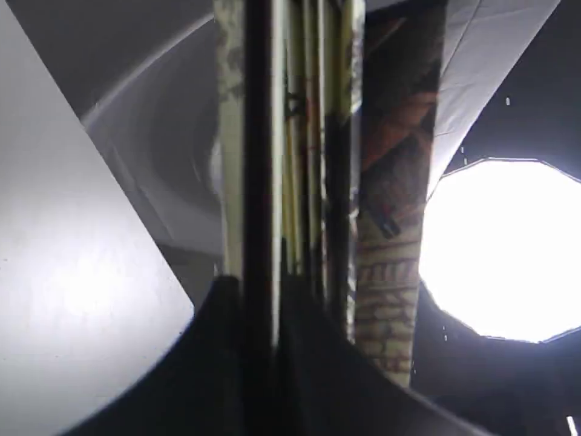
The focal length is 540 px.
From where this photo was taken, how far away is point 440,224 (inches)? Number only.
108.2
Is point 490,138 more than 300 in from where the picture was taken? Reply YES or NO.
NO
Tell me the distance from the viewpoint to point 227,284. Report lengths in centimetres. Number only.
11.1
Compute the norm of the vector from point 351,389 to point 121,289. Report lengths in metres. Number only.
0.394
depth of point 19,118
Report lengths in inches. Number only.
10.9
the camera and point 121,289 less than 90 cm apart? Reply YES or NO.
YES
